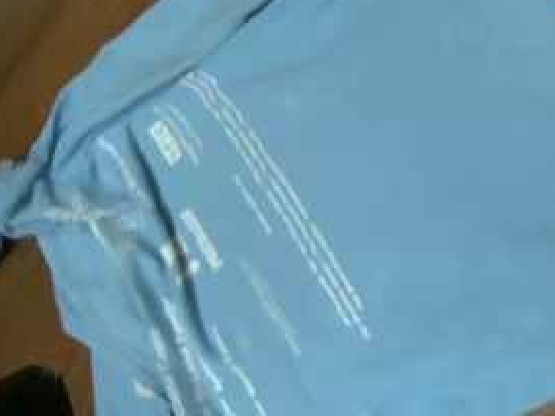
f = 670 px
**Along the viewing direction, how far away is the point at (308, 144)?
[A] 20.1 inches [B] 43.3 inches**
[A]

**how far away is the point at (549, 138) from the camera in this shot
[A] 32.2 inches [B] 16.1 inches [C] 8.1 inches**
[B]

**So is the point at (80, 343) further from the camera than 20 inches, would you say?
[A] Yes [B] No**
[A]

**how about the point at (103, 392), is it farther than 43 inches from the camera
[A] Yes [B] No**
[B]

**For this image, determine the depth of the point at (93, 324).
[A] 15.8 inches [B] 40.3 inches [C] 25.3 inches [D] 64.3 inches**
[C]

